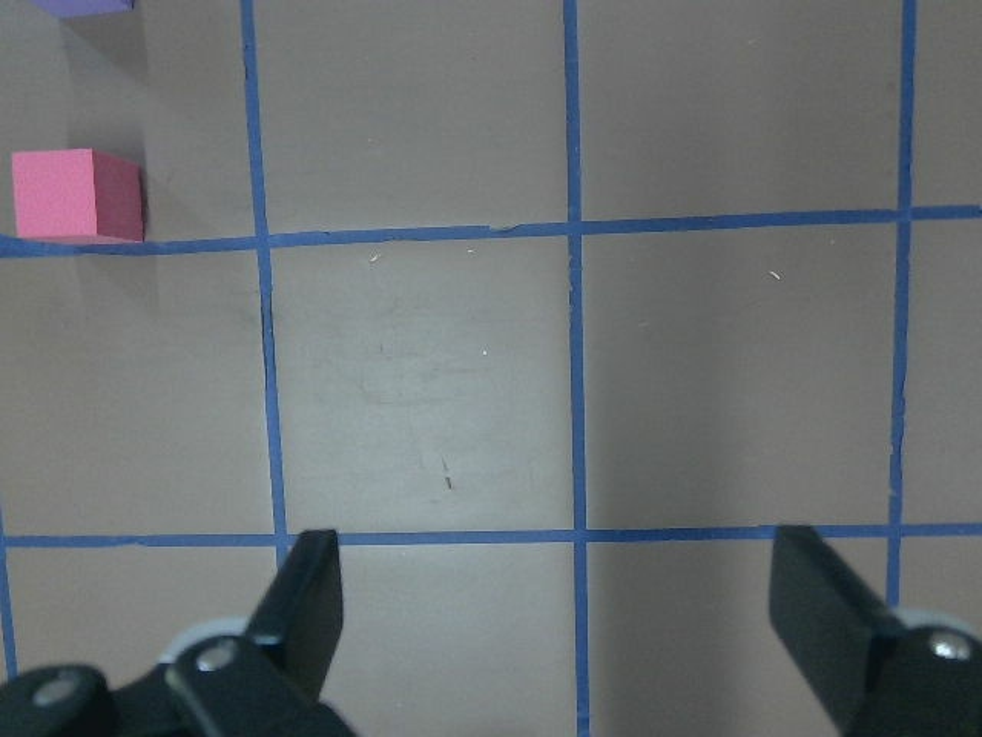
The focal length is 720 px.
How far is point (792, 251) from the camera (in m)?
0.53
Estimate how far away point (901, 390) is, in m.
0.54
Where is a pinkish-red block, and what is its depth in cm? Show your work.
Location: (77, 195)
Endpoints: (77, 149), (77, 243)
Apparent size = 243 - 149 = 94 px
Actual size ~ 6.4 cm
Distance from the camera = focal length * actual size / apparent size = 720 * 6.4 / 94 = 49.0 cm
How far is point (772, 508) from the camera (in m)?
0.55
